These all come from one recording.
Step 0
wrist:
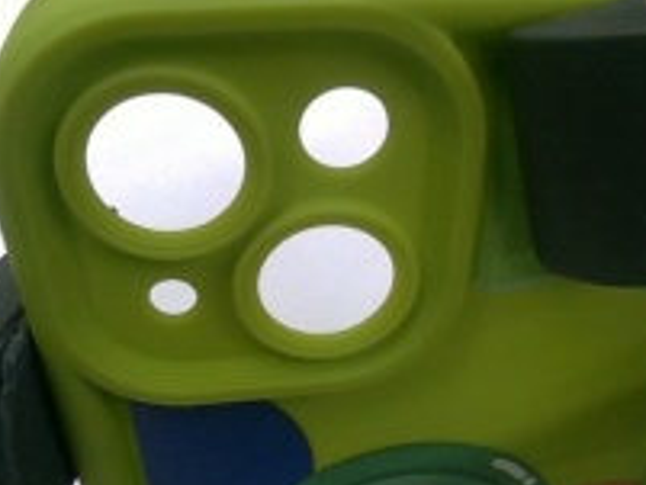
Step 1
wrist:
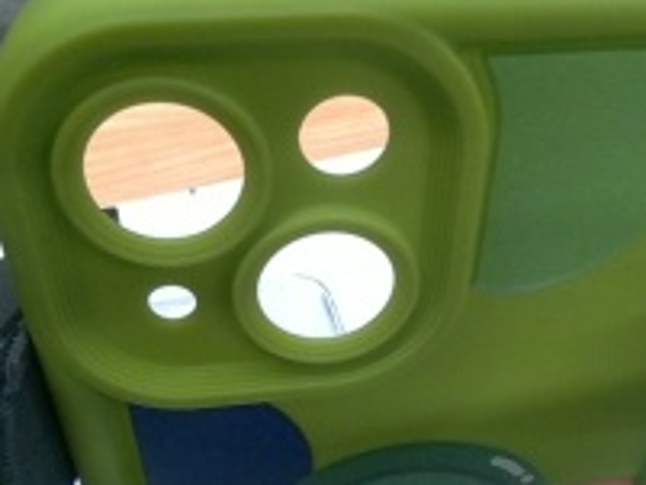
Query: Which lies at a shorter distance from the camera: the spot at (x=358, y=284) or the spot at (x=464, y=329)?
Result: spot at (x=464, y=329)
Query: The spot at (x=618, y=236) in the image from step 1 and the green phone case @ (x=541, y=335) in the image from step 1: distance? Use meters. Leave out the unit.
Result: 0.013
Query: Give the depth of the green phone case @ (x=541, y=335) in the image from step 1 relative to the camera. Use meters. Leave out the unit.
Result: 0.074
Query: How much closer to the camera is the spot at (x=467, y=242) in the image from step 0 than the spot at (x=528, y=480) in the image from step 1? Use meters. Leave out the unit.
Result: 0.022
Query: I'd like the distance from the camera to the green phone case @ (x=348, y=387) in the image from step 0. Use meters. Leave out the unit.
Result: 0.070
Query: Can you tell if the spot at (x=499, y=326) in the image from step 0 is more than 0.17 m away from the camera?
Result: no
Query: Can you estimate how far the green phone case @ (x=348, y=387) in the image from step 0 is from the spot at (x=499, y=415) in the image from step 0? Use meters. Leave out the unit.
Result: 0.019
